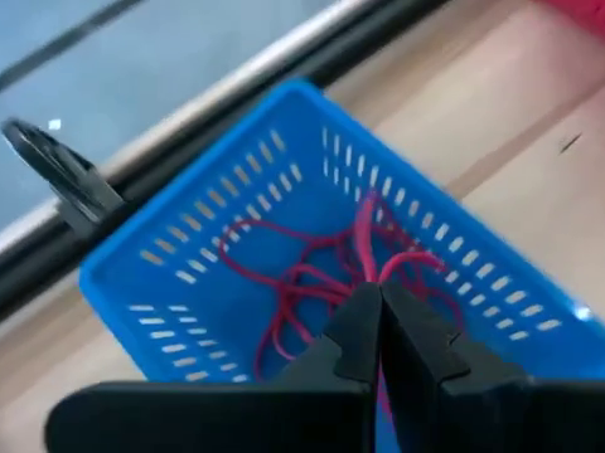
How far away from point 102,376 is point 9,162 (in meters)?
1.319

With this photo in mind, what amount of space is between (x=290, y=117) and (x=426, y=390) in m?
0.127

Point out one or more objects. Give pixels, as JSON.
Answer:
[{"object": "blue mesh basket", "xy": [190, 239]}]

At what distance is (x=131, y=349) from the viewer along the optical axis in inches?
5.63

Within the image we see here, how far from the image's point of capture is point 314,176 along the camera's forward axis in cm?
20.1

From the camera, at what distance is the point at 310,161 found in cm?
19.2

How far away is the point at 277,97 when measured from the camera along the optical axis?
0.158m

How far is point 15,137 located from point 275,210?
12.2 cm

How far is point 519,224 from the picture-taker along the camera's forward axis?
184mm

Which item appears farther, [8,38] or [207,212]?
[8,38]

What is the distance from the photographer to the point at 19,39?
4.609ft

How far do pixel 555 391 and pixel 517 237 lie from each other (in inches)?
6.67

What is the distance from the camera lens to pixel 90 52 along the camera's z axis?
51.94 inches

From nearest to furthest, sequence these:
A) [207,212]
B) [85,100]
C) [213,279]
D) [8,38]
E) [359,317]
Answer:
[359,317]
[207,212]
[213,279]
[85,100]
[8,38]

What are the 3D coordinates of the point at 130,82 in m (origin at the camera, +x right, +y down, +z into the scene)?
(-0.503, -0.426, 1.258)

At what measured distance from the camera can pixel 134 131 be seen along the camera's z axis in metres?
1.216

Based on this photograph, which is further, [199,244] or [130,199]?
[130,199]

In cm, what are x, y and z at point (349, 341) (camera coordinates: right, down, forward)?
(0.8, 2.0, 7.0)
